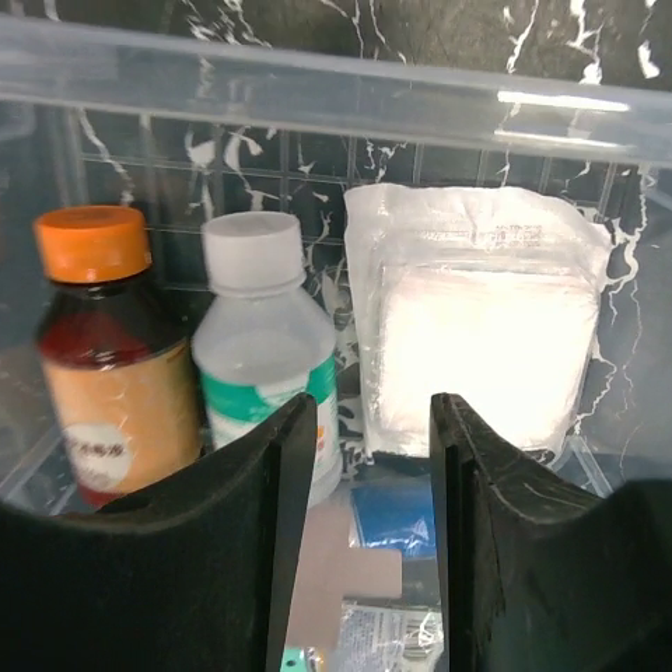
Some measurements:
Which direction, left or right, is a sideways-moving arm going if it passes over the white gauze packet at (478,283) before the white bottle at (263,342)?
Left

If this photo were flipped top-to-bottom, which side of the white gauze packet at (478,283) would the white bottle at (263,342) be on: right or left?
Left

